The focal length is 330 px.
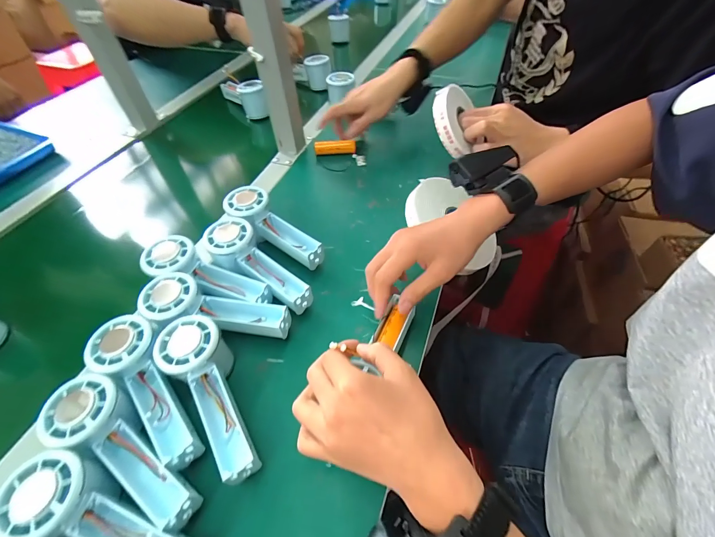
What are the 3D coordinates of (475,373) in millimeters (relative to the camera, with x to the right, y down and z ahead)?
(169, 150, 471)

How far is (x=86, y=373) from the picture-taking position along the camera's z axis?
0.293 m

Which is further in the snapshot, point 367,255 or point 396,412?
point 367,255

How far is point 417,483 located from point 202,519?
182 millimetres

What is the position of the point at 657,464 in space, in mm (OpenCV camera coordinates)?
(246, 160, 270)

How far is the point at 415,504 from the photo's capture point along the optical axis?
0.220 m

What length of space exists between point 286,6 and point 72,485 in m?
1.478

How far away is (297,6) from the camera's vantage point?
4.033 feet

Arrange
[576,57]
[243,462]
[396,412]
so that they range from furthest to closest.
1. [576,57]
2. [243,462]
3. [396,412]

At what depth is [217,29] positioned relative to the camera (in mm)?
689

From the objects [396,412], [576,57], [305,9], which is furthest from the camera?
[305,9]

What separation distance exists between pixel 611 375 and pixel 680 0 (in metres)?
0.446

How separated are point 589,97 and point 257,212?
0.516 m

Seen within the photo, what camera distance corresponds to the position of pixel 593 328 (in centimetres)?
81.3

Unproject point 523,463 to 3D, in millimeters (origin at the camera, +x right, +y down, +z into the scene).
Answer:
(180, 211, 357)

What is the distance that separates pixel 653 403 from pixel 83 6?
3.019 ft

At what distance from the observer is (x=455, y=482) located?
0.684ft

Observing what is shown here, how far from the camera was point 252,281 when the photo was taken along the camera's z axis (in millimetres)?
375

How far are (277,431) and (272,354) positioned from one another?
3.03 inches

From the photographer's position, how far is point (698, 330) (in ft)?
0.836

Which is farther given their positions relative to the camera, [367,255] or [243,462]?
[367,255]

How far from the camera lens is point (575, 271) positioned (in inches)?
37.28

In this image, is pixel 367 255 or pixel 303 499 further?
pixel 367 255
